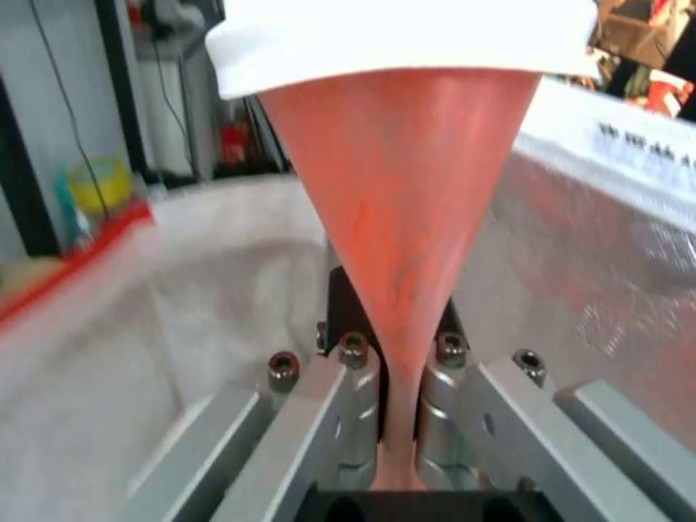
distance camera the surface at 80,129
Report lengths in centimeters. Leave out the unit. 90.7
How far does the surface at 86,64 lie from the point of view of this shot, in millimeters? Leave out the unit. 935
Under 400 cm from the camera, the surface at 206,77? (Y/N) Y
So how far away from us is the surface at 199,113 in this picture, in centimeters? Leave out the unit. 187.2
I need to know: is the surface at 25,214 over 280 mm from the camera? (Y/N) Y
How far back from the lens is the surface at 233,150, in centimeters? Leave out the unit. 236.0
